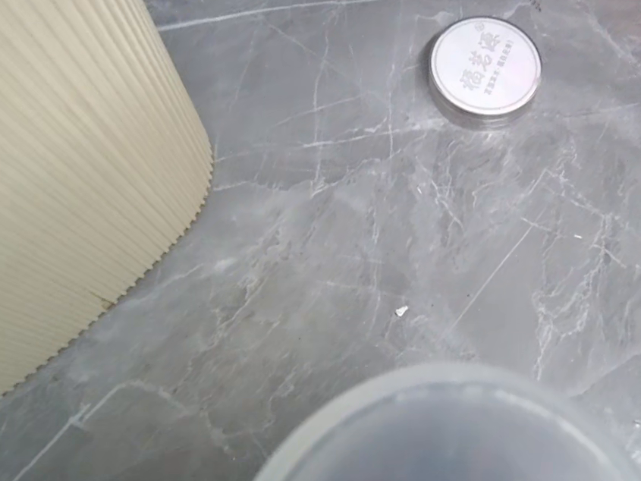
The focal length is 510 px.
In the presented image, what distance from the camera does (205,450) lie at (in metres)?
0.243

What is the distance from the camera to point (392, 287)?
254mm

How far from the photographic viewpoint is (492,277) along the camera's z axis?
24.5cm

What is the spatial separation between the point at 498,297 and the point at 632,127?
129 mm

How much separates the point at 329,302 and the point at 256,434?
6.4 cm

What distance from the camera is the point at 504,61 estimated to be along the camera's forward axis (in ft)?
0.914

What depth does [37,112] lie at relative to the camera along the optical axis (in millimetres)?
190

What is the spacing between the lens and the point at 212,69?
0.327 meters

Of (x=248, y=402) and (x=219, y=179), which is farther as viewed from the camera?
(x=219, y=179)

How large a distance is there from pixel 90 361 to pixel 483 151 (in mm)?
216

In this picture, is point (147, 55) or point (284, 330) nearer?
point (147, 55)

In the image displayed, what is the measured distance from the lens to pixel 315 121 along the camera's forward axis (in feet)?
0.988

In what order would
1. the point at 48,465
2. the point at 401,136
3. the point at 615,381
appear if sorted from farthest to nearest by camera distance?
1. the point at 401,136
2. the point at 48,465
3. the point at 615,381

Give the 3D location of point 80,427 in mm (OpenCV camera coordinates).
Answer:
(-100, 78, 258)

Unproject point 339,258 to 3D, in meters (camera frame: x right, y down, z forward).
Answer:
(0.012, 0.009, 0.266)

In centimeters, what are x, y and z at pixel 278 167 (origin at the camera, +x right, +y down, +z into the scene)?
(-1.9, -3.7, 29.3)

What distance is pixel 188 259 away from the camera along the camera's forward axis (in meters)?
0.282

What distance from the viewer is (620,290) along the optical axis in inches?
9.01

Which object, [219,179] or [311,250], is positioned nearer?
[311,250]

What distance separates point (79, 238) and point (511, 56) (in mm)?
229

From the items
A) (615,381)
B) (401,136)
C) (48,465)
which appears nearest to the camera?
(615,381)

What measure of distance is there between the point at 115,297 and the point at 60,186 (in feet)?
0.252

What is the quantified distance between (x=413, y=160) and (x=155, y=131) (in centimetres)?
12.3
